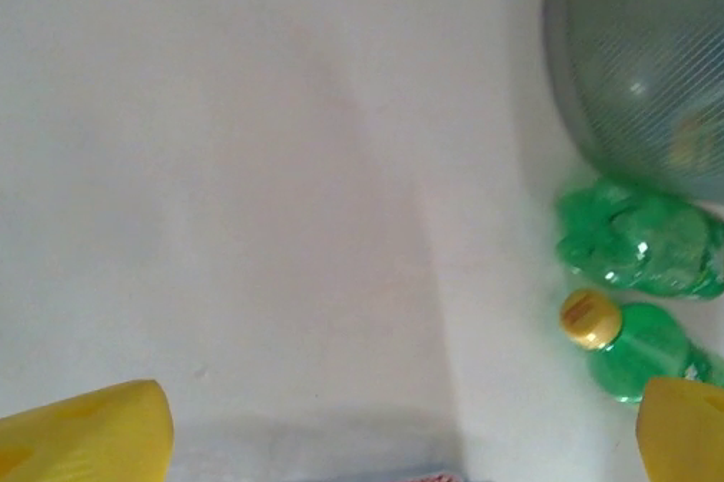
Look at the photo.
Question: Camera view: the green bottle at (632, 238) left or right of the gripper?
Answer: Right.

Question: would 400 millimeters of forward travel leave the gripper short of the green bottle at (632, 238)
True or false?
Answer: False.

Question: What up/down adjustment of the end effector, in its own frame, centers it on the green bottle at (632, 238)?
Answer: Down: 76 millimeters.

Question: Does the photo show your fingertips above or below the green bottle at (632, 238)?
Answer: Below.

